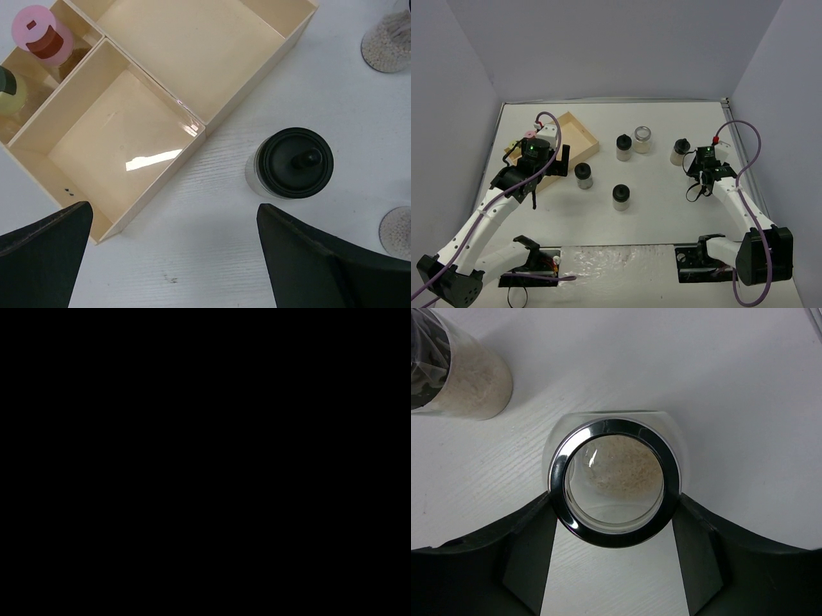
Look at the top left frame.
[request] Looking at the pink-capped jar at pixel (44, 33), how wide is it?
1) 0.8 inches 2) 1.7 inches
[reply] 2
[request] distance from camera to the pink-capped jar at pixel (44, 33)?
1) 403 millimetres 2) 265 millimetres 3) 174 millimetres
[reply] 2
